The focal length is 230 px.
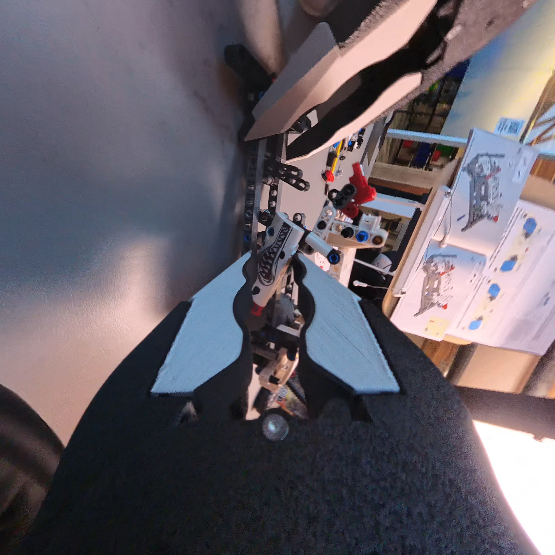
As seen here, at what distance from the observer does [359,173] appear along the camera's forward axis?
5.27 inches

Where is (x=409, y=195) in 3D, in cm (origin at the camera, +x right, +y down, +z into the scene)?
(106.7, -66.4, 188.6)

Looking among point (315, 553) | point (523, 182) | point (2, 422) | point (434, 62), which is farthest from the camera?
point (523, 182)

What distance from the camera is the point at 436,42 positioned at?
122 millimetres

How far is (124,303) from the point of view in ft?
0.369

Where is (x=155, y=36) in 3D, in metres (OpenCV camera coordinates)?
(-0.045, -0.088, 0.085)

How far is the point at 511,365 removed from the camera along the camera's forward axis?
278.8 centimetres

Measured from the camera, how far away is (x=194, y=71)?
0.103 m

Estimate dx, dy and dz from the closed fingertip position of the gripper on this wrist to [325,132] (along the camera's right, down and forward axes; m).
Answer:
(0.034, -0.087, 0.010)

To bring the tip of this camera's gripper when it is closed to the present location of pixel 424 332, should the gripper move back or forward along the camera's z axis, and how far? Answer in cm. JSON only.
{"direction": "forward", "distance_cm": 34.0}

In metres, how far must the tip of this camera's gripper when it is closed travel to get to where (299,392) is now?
0.185

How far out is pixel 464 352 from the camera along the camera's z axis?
336.5 cm

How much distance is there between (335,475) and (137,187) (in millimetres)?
117

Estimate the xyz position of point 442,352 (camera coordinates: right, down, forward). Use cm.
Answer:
(259.5, 117.2, 365.1)

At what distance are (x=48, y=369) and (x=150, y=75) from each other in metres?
0.122

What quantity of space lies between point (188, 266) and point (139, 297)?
3.3cm

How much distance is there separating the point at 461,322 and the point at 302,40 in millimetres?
570

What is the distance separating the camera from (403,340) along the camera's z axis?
7.8 cm

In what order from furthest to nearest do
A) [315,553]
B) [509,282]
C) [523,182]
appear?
[509,282] → [523,182] → [315,553]

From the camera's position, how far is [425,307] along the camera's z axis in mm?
476

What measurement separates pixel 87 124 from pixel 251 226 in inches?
3.73

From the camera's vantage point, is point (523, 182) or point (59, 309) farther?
point (523, 182)

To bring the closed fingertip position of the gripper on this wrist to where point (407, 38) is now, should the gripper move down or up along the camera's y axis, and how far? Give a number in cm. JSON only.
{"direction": "up", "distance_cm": 9.6}

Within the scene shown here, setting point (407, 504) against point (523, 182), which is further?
point (523, 182)

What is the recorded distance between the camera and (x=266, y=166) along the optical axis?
15.2 centimetres

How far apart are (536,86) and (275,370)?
495.1cm

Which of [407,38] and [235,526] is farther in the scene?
[407,38]
